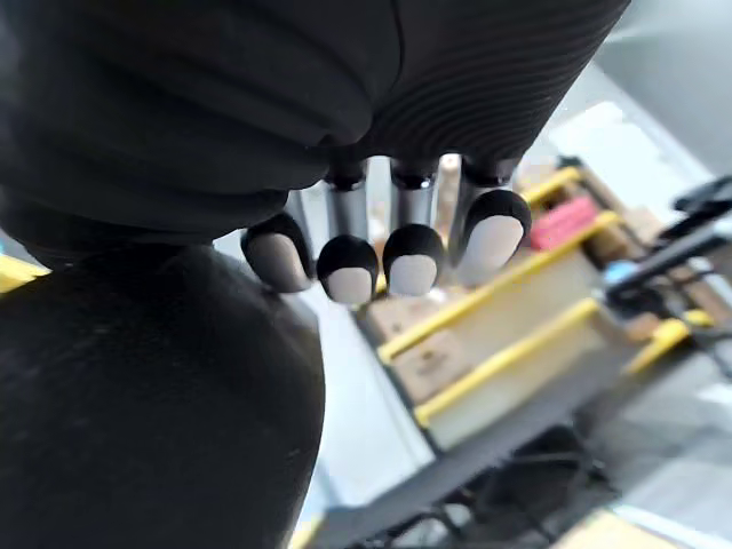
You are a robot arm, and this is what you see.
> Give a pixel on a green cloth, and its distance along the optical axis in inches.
not found
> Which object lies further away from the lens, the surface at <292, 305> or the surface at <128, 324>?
the surface at <292, 305>
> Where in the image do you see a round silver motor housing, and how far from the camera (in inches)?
no round silver motor housing in this image
